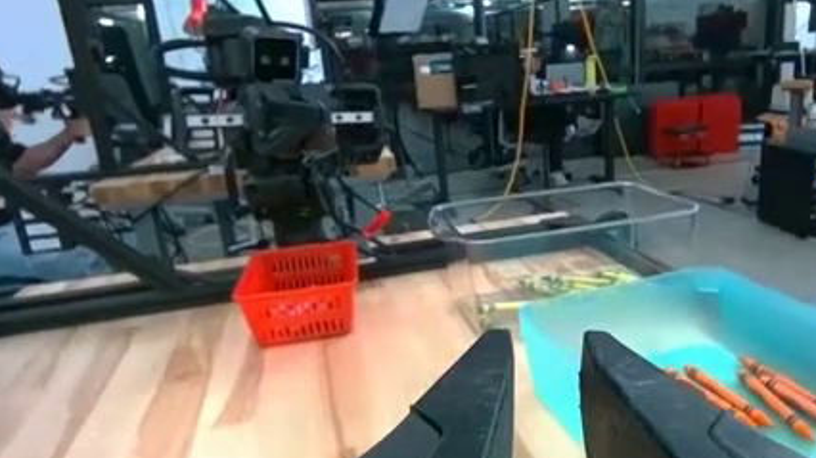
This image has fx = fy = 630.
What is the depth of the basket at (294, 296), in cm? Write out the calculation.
Real size ~ 10.4 cm
Opposite edges: (238, 302), (354, 286)
Apparent size = sqrt((354 - 238)**2 + (302 - 286)**2) = 117 px
Depth = focal length * real size / apparent size = 630 * 10.4 / 117 = 56.0 cm
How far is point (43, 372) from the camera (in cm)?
56.4
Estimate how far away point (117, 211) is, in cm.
165.5
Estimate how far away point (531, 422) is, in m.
0.439
